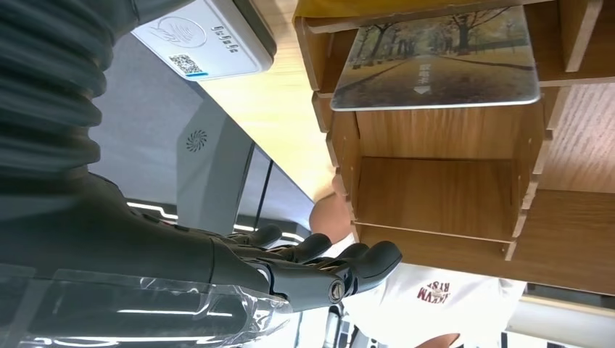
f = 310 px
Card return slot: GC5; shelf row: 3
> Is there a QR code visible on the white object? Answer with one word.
Yes
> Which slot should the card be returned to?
Slot GC5
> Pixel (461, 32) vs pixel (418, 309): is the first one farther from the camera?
No.
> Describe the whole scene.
A black robotic hand reaches in beside a wooden rack with several compartments, one of which holds a card printed with an autumn scene. A white object with a printed label sits on a light wood surface. Part of a person in a white top with dark red lettering can be seen in the background.
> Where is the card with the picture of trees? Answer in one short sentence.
The card is in a compartment of the wooden rack.
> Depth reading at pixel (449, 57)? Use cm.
9.9 centimeters.
